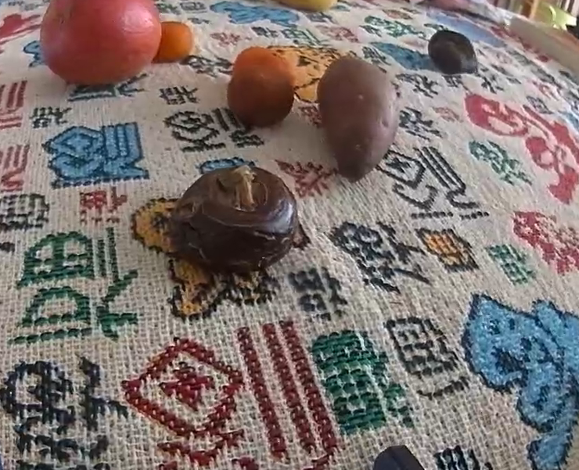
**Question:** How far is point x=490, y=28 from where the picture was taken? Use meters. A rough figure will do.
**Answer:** The distance between the lens and point x=490, y=28 is 0.55 m.

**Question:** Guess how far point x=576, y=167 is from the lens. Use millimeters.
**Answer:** Point x=576, y=167 has a depth from the camera of 281 mm.

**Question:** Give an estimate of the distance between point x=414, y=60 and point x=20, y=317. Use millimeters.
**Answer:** Taking depth into account, point x=414, y=60 and point x=20, y=317 are 336 mm apart.

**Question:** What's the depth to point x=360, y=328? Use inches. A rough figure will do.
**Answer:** Point x=360, y=328 sits 6 in from the camera.

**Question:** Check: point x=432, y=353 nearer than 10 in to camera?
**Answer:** yes

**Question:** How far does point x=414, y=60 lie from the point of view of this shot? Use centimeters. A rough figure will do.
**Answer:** Measured from the camera, point x=414, y=60 is 36 cm away.

